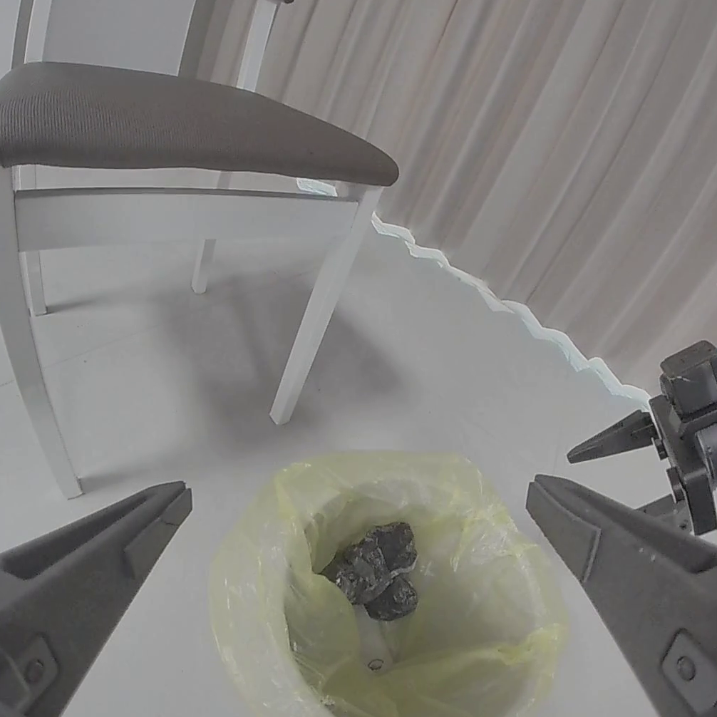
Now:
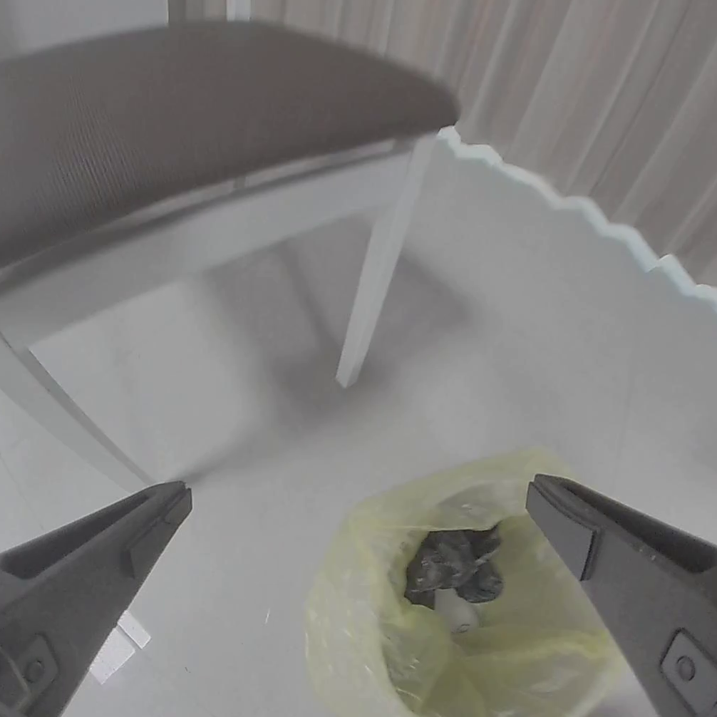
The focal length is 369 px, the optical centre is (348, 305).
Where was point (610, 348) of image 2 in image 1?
[534, 430]
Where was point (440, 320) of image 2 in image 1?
[374, 384]
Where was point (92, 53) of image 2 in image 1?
[133, 76]
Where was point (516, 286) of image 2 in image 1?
[448, 367]
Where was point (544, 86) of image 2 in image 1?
[493, 199]
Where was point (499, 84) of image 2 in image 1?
[454, 194]
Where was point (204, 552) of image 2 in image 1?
hidden
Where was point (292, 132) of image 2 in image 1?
[277, 150]
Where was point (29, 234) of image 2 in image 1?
[90, 149]
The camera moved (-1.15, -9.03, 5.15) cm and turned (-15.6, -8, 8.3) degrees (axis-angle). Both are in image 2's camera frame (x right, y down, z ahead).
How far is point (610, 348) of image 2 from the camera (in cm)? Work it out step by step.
Same point in image 1: (534, 430)
Lens distortion: too large to triangulate
Depth ≈ 74.2 cm
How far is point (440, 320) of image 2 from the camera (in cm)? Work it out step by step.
Same point in image 1: (374, 384)
Lens distortion: small
Corrected for the turn = (374, 384) rotated by (15.6, 8, -8.3) degrees = (430, 275)
Shift in y = 275 − 320 = -45 px
Pixels from centre = 275 − 305 = -30 px
Depth = (focal length × move down − pixels from centre × move ahead) ÷ shift = (369 × (-9.03) − (-30) × 5.15) ÷ (-45) = (-3332.07 − (-154.5)) ÷ (-45) = -3177.57 ÷ (-45) = 70.6 cm
